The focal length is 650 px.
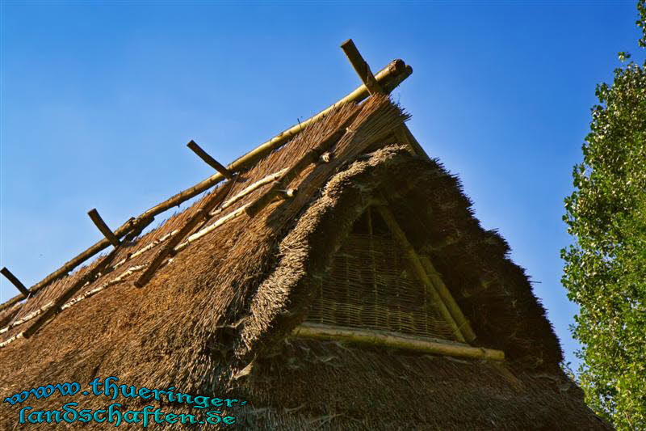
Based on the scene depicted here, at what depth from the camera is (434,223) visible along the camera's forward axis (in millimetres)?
4887

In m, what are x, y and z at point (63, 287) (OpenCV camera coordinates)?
(-2.97, 0.82, 7.43)

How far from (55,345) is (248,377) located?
271 cm

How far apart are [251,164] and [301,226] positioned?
7.58 ft

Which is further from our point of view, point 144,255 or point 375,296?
point 144,255

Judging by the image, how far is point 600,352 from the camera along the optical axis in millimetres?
12844

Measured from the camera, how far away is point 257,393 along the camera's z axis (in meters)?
3.47

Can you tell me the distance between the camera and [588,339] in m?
13.3

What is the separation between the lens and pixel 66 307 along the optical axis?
6480 mm

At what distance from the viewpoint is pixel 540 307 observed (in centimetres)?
528

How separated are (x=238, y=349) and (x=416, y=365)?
63.9 inches

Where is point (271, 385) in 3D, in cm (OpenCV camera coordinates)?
(-28, 94, 360)

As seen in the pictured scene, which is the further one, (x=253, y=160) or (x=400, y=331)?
(x=253, y=160)

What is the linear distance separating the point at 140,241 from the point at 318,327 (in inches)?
128

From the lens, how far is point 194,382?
3.36m

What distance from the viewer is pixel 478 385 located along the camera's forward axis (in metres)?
4.73

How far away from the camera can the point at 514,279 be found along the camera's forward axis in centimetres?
519

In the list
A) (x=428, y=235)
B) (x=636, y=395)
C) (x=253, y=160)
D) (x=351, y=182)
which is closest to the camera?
(x=351, y=182)

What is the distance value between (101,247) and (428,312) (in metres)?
4.32

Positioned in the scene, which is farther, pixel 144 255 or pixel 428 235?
pixel 144 255

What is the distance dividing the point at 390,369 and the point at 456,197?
1.35 metres

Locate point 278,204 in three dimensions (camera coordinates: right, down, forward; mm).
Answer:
(-293, -74, 4242)

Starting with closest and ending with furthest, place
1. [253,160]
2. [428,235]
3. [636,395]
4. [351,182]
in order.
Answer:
[351,182] < [428,235] < [253,160] < [636,395]
